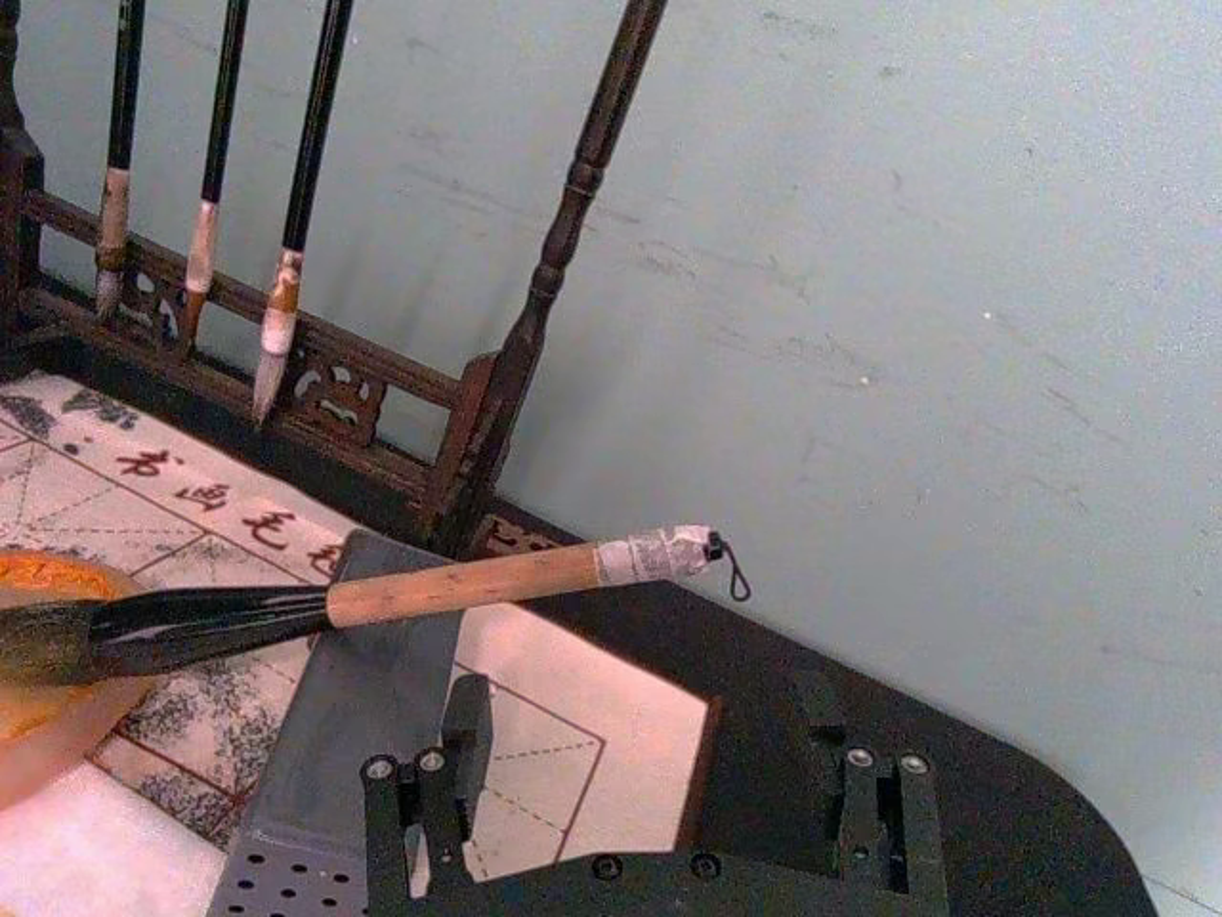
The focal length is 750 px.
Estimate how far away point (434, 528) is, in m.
0.32
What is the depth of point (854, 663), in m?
0.44
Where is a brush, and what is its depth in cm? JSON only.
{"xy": [281, 300], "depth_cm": 30.6}
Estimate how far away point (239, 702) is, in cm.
27.2
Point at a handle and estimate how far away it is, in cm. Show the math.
Position in the image: (663, 553)
Endpoints: (328, 609), (714, 545)
Size in pixels = sqrt((714 - 328)^2 + (609 - 545)^2) = 391 px
True size ≈ 11.5 cm
Distance from the camera = focal length * true size / size in pixels = 750 * 11.5 / 391 = 22.1 cm
